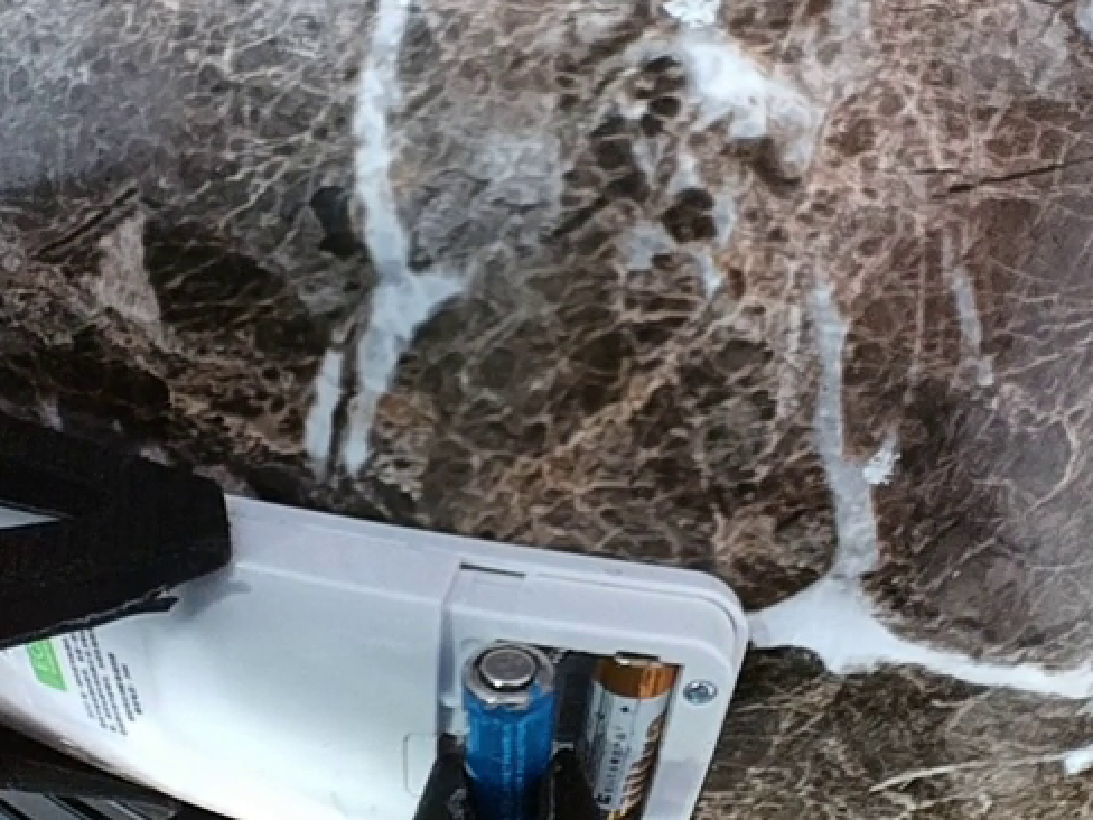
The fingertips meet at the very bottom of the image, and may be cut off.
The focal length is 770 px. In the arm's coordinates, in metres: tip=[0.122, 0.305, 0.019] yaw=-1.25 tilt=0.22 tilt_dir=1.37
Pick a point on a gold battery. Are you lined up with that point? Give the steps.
Gold battery: pixel (630, 695)
Spot straight below the gripper: (506, 782)
Gap right in the image ≈ 0.015 m
Gap up in the image ≈ 0.019 m
Image right, in the arm's axes = (cos(yaw), sin(yaw)) = (cos(-1.25), sin(-1.25)) = (0.315, -0.949)
Image up, in the arm's axes = (-sin(yaw), cos(yaw)) = (0.949, 0.315)
Move = gap right * image right + gap up * image up = 0.015 * (0.315, -0.949) + 0.019 * (0.949, 0.315) = (0.023, -0.008) m
Target = tip + move = (0.122, 0.305) + (0.023, -0.008) = (0.145, 0.297) m
Distance to move = sqrt(0.023^2 + (-0.008)^2) = 0.024 m
Lined up (within 0.02 m)? 0.024 >= 0.02, so no
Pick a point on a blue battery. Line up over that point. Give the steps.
Blue battery: pixel (507, 677)
Spot straight below the gripper: (506, 782)
Gap right in the image ≈ 0.002 m
Gap up in the image ≈ 0.026 m
Image right, in the arm's axes = (cos(yaw), sin(yaw)) = (cos(-1.25), sin(-1.25)) = (0.315, -0.949)
Image up, in the arm's axes = (-sin(yaw), cos(yaw)) = (0.949, 0.315)
Move = gap right * image right + gap up * image up = 0.002 * (0.315, -0.949) + 0.026 * (0.949, 0.315) = (0.025, 0.006) m
Target = tip + move = (0.122, 0.305) + (0.025, 0.006) = (0.147, 0.311) m
Distance to move = sqrt(0.025^2 + 0.006^2) = 0.026 m
Lined up before moving (within 0.02 m)? 0.026 >= 0.02, so no
